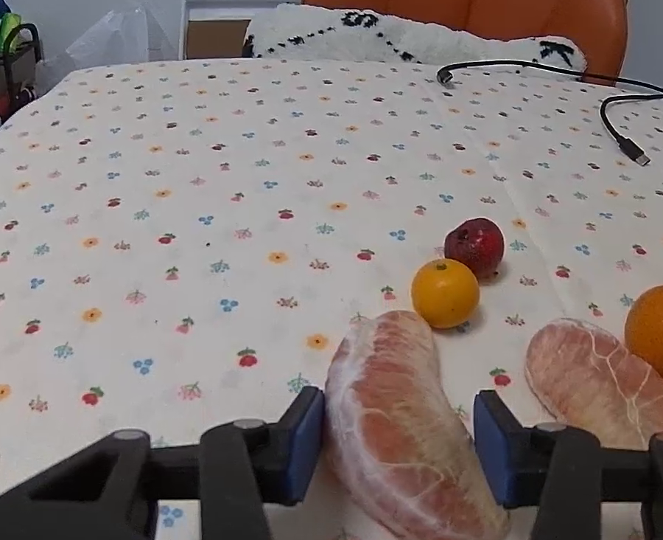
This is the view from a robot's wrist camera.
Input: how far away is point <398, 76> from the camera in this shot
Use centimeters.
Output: 40.7cm
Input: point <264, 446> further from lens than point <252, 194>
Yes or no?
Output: No
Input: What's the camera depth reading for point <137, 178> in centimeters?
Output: 27.6cm
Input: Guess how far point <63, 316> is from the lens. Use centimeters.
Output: 19.9cm
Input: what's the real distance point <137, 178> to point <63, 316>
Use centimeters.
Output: 10.2cm
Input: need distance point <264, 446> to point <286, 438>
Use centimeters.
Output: 0.6cm
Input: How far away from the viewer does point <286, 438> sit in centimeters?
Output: 11.6cm
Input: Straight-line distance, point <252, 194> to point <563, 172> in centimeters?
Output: 18.1cm
